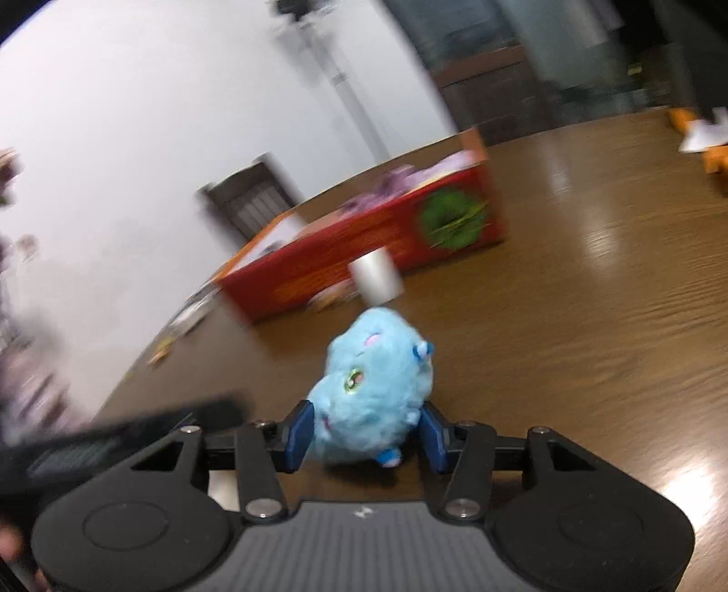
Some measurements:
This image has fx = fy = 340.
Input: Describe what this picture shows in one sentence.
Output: A black gripper with blue fingertips has a light blue plush toy between its fingers above a brown wooden table, with an open red box behind it.
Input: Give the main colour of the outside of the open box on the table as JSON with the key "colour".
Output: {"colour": "red"}
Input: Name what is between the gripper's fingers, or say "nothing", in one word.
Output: Plush
Input: Work out how far the light blue plush toy seen at (373,387) is from the camera's viewpoint. [inches]
Output: The camera is 5.1 inches from the light blue plush toy seen at (373,387).
Input: Does the wooden table seen at (591,318) appear closer to the camera than the spot at (157,113) in this picture? Yes or no?
Output: yes
